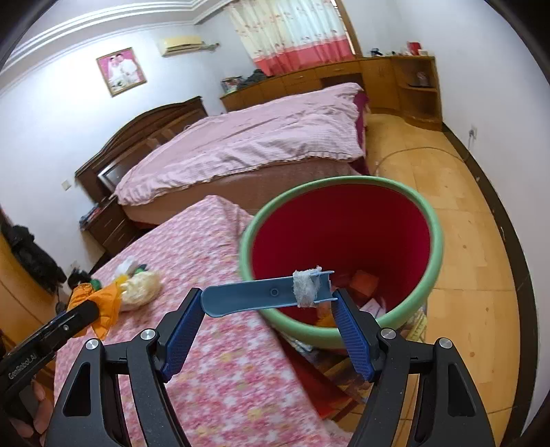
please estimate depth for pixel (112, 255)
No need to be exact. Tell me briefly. 1.5 meters or so.
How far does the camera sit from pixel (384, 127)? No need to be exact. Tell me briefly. Roughly 1.8 meters.
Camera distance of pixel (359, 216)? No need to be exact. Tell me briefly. Roughly 0.3 meters.
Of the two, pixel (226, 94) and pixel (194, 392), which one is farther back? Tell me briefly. Pixel (226, 94).
